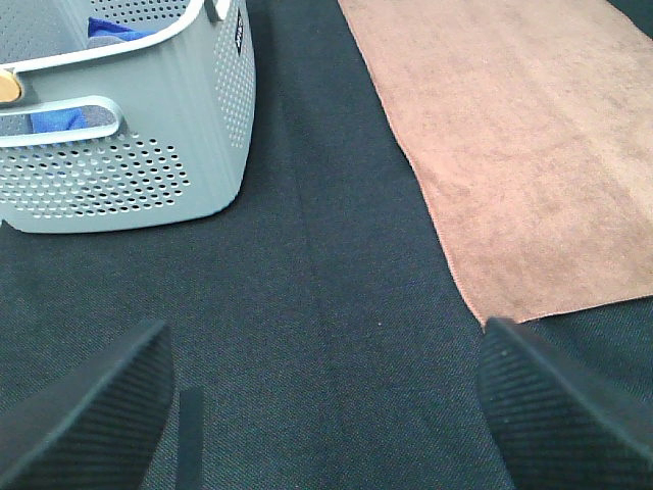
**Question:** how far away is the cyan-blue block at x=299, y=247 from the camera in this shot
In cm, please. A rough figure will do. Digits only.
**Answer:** Can't see any cyan-blue block

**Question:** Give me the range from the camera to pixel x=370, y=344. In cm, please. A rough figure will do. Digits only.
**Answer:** 39

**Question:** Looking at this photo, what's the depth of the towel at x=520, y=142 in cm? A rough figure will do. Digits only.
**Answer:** 51

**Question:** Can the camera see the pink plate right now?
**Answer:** No

